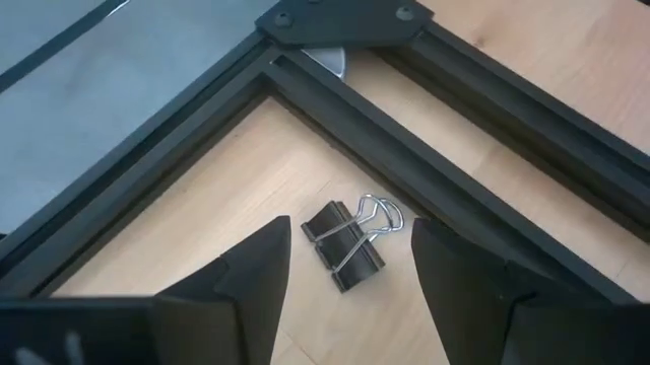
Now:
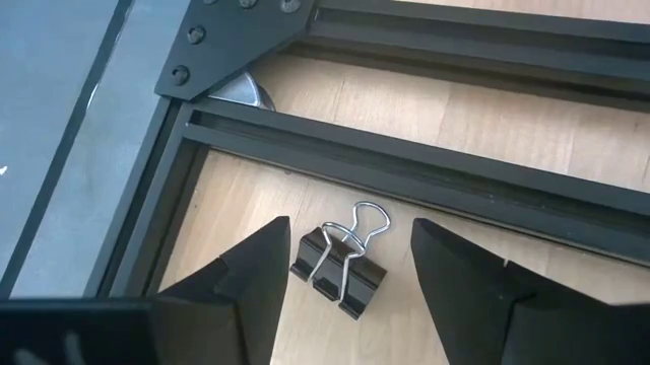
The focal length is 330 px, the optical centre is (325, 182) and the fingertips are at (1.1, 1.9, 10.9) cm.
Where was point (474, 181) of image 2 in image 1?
[494, 222]
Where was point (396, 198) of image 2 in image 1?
[422, 207]
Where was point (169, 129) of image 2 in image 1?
[251, 59]
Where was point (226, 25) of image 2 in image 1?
[344, 3]
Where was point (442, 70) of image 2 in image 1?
[501, 130]
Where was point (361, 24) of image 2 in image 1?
[453, 60]
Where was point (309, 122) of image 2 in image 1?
[377, 110]
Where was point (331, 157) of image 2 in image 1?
[383, 148]
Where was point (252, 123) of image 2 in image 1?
[328, 88]
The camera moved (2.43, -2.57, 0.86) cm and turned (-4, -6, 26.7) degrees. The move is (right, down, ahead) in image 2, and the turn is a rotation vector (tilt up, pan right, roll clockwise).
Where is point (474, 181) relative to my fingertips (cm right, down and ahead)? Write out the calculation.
Same point in image 1: (494, 222)
Lens distortion: small
Corrected for the turn = (494, 222) rotated by (4, 6, -26.7) degrees = (534, 108)
Parallax in y = 108 - 181 = -73 px
Pixels from centre = 108 - 182 = -74 px
Depth = (focal length * move down - pixels from centre * move ahead) / parallax = (330 * (-2.57) - (-74) * 0.86) / (-73) = (-848.1 - (-63.64)) / (-73) = -784.46 / (-73) = 10.7 cm
Right of the camera = (x - centre x) * depth / focal length = (474 - 325) * 10.7 / 330 = 4.8 cm
Down from the camera = (y - centre y) * depth / focal length = (181 - 182) * 10.7 / 330 = 0.0 cm
Offset = (right, down, depth) - fingertips = (4.8, 0.0, 10.7) - (1.1, 1.9, 10.9) = (3.7, -1.9, -0.2) cm
Would closing now pinch that exact spot? no
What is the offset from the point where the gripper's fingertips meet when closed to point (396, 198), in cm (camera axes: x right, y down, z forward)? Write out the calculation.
Same point in image 1: (422, 207)
Lens distortion: small
Corrected for the turn = (422, 207) rotated by (4, 6, -26.7) degrees = (455, 129)
Parallax in y = 129 - 198 = -69 px
Pixels from centre = 129 - 182 = -53 px
Depth = (focal length * move down - pixels from centre * move ahead) / parallax = (330 * (-2.57) - (-53) * 0.86) / (-69) = (-848.1 - (-45.58)) / (-69) = -802.52 / (-69) = 11.6 cm
Right of the camera = (x - centre x) * depth / focal length = (396 - 325) * 11.6 / 330 = 2.5 cm
Down from the camera = (y - centre y) * depth / focal length = (198 - 182) * 11.6 / 330 = 0.6 cm
Offset = (right, down, depth) - fingertips = (2.5, 0.6, 11.6) - (1.1, 1.9, 10.9) = (1.4, -1.3, 0.7) cm
Would closing now pinch that exact spot? maybe
